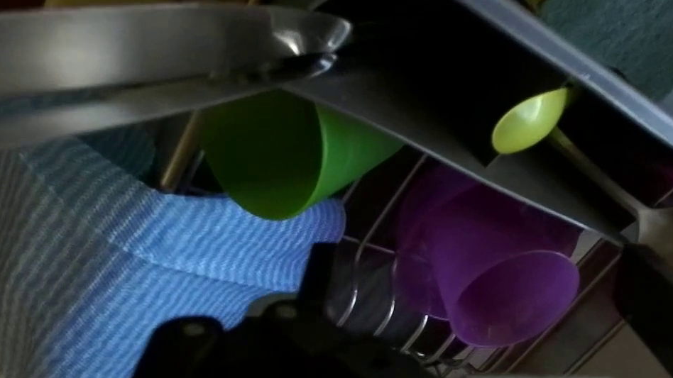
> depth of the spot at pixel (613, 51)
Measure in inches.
11.2 inches
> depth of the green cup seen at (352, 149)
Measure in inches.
8.4 inches
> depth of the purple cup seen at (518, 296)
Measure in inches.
11.8 inches
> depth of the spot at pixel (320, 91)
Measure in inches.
6.9 inches
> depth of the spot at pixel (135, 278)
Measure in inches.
9.3 inches
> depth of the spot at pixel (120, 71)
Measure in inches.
4.5 inches
